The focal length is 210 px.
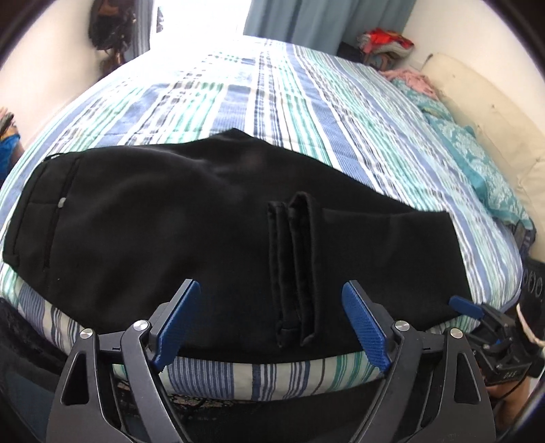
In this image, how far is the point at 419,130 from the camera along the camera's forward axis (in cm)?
65.9

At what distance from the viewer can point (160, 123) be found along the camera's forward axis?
313 mm

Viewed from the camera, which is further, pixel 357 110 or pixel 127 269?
pixel 357 110

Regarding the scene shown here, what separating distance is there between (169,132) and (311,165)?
0.778 ft

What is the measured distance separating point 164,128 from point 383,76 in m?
1.640

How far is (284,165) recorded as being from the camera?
0.860ft

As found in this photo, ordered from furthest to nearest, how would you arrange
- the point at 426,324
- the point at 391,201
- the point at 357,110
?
the point at 357,110 → the point at 391,201 → the point at 426,324

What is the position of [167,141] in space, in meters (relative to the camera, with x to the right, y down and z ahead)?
(-0.159, -0.132, 0.286)

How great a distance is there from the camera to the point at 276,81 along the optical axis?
53.2cm

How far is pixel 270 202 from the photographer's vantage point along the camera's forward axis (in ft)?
0.751

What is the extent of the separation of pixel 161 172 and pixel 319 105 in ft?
1.469

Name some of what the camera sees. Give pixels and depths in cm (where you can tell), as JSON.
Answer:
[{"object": "cream headboard", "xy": [493, 116]}, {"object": "grey-blue curtain", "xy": [290, 20]}, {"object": "bed", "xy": [306, 102], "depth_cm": 47.4}]

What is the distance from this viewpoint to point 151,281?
15.9cm

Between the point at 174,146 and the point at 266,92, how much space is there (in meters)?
0.341

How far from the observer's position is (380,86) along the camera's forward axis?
0.958 metres

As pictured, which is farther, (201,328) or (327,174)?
(327,174)

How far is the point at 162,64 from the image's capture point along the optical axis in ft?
1.735

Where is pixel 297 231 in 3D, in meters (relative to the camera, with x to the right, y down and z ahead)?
(0.028, 0.006, 0.199)
